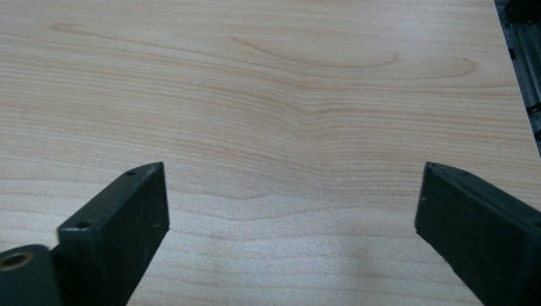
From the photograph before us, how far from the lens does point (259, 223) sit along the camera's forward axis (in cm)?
13.2

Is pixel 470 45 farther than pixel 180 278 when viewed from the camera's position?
Yes

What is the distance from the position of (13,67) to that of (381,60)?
21.5 centimetres

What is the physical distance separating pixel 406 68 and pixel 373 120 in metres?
0.042

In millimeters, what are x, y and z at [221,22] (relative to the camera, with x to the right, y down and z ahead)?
(-30, -81, 188)

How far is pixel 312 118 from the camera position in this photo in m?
0.157

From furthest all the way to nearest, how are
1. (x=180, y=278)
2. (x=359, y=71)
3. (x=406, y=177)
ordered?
1. (x=359, y=71)
2. (x=406, y=177)
3. (x=180, y=278)

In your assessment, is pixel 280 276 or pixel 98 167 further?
pixel 98 167

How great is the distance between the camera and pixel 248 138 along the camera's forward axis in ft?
0.497

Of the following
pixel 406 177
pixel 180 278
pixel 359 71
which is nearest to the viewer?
pixel 180 278

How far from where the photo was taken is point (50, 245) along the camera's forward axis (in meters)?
0.127

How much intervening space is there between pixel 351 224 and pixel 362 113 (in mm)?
60

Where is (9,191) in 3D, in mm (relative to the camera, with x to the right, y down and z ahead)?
(-123, 18, 139)

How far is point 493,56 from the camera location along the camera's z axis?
17.9cm

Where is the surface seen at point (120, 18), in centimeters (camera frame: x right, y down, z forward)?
(-9.6, -8.6, 19.1)

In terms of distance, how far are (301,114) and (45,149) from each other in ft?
0.428

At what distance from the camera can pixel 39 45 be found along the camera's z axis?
0.182 meters

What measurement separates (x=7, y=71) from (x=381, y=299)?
230 mm

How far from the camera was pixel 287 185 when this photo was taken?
0.459ft

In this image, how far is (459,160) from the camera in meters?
0.149

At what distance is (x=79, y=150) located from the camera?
14.8cm

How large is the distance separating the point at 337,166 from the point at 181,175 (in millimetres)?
74

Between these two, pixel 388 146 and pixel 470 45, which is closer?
pixel 388 146
